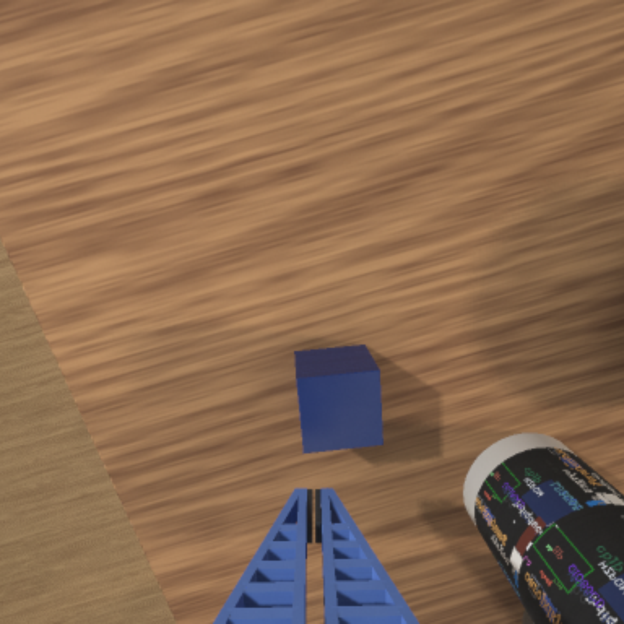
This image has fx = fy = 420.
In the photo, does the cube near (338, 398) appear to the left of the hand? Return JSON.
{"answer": false}
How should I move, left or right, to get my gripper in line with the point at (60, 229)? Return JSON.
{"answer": "left"}
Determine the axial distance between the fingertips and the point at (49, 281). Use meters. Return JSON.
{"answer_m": 0.054}
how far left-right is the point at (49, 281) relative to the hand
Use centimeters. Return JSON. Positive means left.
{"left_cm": 12.5}
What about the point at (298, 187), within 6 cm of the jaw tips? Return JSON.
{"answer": false}
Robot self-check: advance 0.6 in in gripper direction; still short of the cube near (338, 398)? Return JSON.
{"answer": true}
